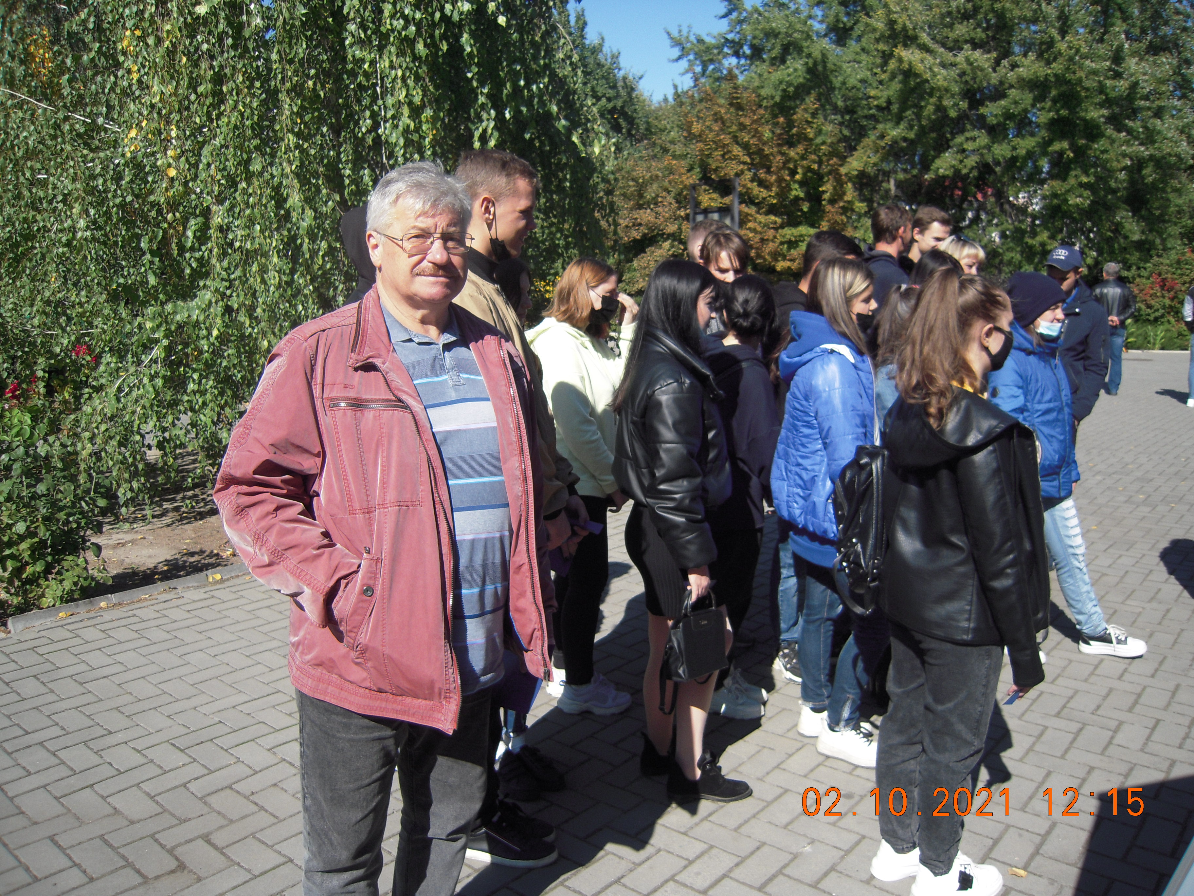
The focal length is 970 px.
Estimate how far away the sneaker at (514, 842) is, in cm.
267.4
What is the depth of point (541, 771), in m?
3.06
